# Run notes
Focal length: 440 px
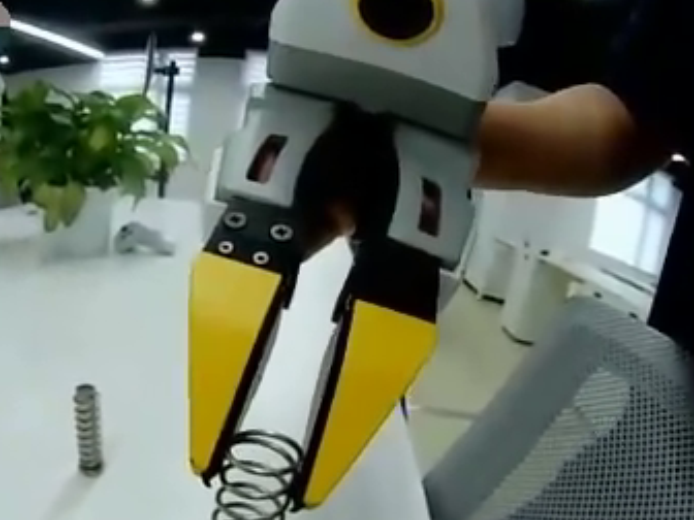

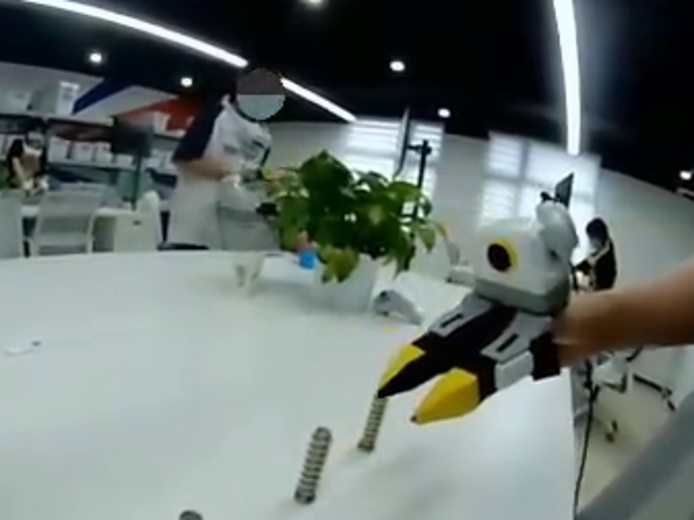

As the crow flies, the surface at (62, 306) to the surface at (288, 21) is 412 cm.
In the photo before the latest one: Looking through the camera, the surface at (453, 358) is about 289 cm away.
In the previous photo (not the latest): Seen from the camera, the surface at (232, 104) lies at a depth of 475 cm.
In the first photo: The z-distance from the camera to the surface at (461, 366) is 277 cm.
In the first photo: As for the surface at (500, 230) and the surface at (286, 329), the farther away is the surface at (500, 230).
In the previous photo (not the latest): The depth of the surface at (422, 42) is 13 cm.
